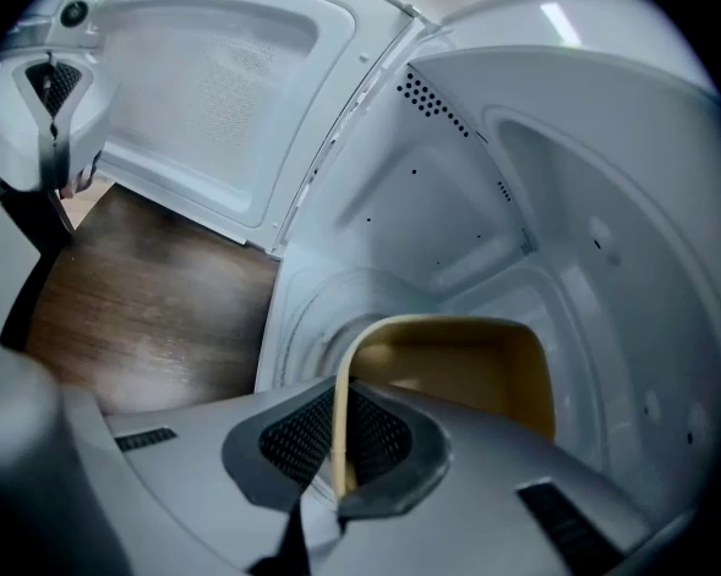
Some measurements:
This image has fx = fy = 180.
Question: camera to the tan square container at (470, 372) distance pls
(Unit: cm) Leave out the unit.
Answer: 13.8

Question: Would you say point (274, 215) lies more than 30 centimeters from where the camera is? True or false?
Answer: false

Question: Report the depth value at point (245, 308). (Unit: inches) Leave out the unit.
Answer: 6.5

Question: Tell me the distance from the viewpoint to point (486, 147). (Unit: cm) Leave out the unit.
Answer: 10.3

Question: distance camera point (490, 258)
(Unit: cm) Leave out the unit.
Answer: 23.3

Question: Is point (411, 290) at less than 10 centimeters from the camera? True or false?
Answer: false

